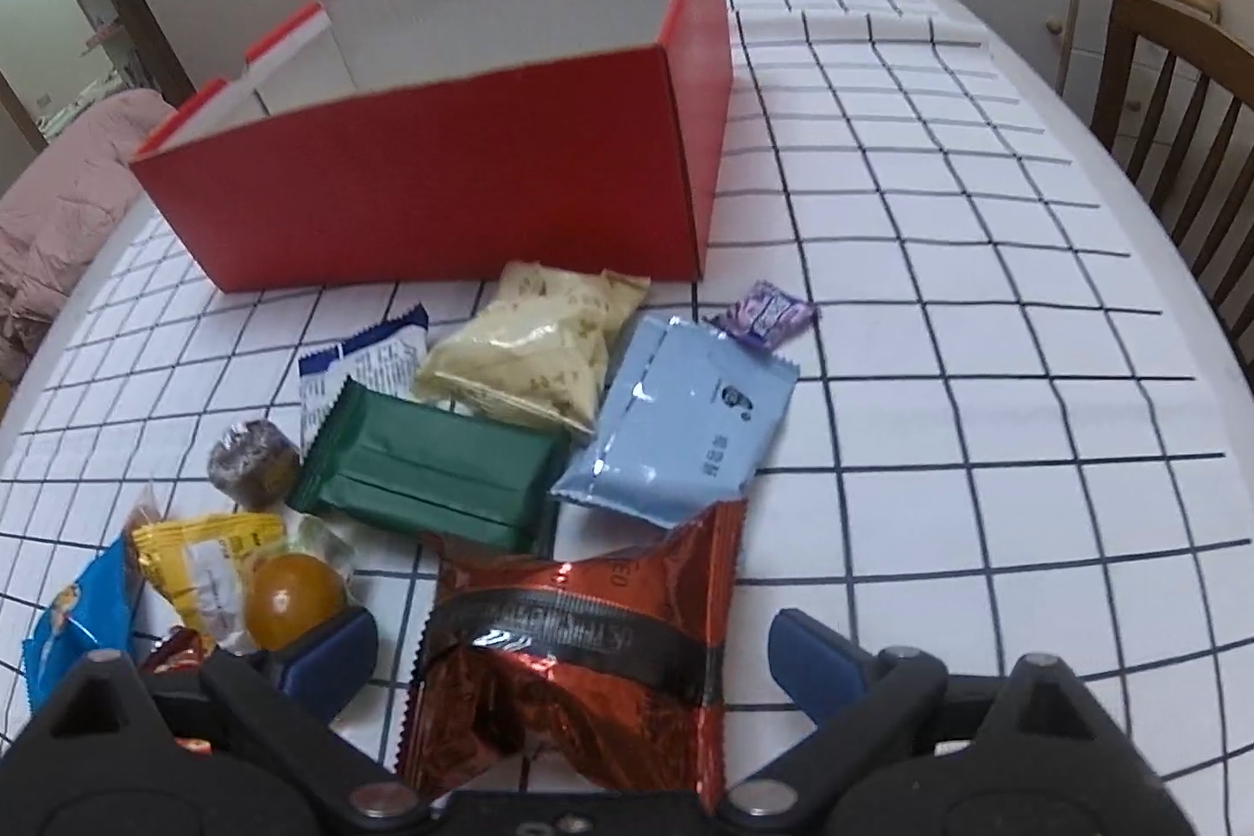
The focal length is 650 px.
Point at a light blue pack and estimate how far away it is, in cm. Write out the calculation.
Location: (693, 408)
Opposite edges: (606, 395), (754, 472)
Span in pixels = √((754 − 606)² + (472 − 395)²) = 167 px
Physical span ≈ 5.5 cm
Depth = focal length × physical span ÷ span in pixels = 650 × 5.5 ÷ 167 = 21.4 cm
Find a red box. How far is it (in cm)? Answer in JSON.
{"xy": [463, 116], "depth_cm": 20.1}
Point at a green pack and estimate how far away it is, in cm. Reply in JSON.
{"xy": [406, 466], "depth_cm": 21.3}
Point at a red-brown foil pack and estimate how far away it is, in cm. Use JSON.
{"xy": [597, 661], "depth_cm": 13.1}
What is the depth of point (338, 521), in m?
0.232
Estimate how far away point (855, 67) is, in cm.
34.0
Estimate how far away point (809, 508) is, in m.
0.198
